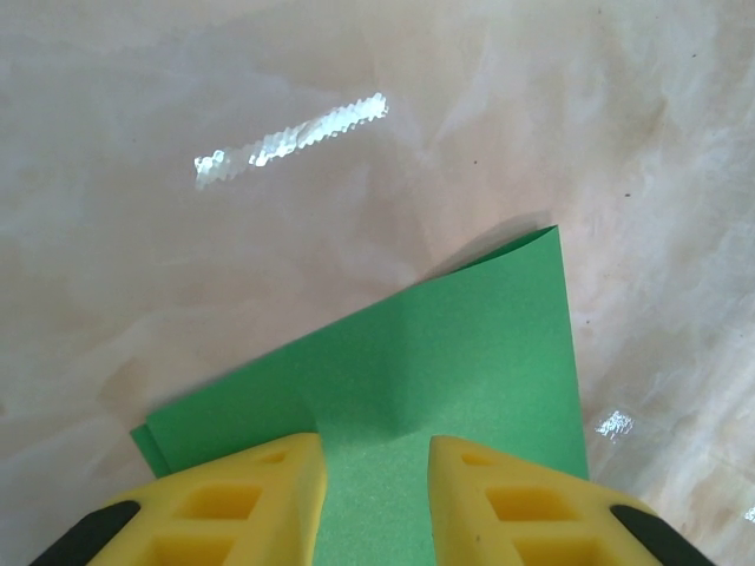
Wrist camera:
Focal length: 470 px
Input: How far sideways, vertically and forward or back is the green sheet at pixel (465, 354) from the tool tip? Report lengths in centimetres.
Output: 2.1 cm right, 1.2 cm up and 1.9 cm forward
